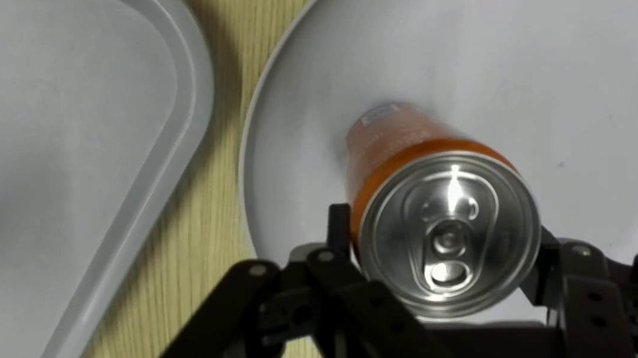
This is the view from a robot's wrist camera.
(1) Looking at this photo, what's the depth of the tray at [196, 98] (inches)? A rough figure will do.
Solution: 8
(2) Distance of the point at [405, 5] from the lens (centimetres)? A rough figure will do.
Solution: 21
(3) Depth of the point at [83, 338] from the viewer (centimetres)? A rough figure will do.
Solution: 24
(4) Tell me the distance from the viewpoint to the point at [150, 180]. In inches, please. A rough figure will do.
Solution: 9
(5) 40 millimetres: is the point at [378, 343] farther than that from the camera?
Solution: Yes.
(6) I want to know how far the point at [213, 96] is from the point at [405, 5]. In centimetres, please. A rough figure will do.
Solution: 10
